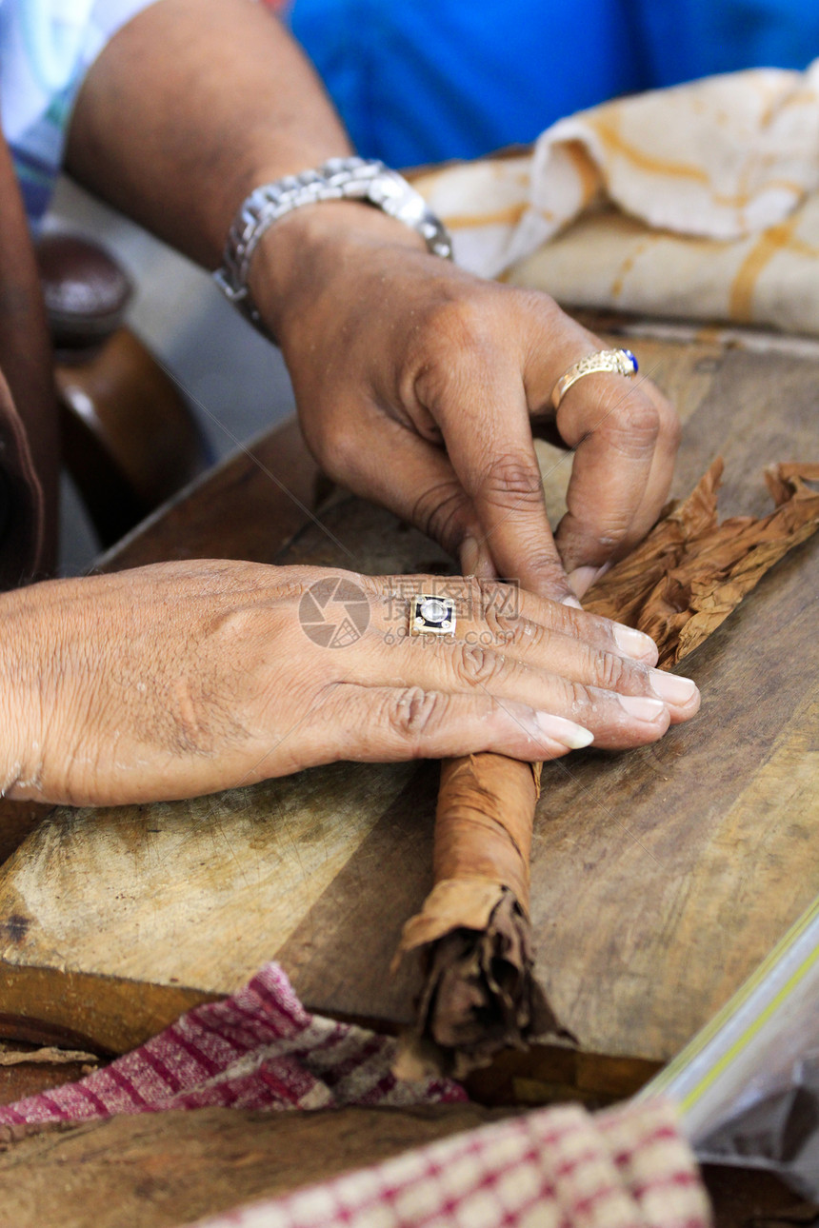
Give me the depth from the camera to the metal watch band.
About 47 cm.
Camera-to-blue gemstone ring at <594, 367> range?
About 39 cm.
